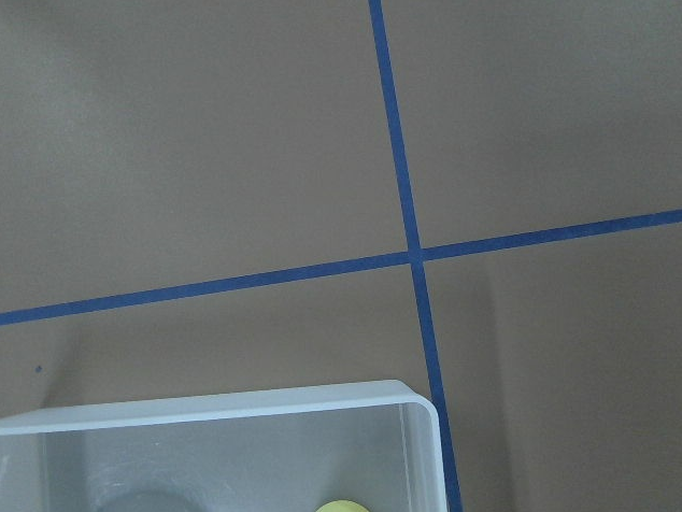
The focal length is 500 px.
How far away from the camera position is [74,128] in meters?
0.420

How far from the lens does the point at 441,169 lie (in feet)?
1.321

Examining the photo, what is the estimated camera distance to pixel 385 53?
411 mm

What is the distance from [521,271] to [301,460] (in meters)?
0.227

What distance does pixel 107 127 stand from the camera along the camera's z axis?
419 millimetres

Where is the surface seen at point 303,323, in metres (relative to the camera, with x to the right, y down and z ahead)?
(-0.030, 0.054, 0.399)

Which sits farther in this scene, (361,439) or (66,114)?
(66,114)

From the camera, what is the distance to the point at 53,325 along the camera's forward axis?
0.410 metres

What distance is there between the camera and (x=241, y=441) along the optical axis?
1.294 ft

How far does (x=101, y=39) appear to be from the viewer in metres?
0.424

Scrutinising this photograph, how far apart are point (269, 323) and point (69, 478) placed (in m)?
0.204

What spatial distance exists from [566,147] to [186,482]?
1.317 feet

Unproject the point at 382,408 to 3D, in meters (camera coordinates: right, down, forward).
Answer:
(0.032, 0.119, 0.391)

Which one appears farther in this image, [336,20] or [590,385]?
[336,20]

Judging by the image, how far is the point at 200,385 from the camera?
0.400 metres

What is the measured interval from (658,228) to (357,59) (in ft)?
0.899
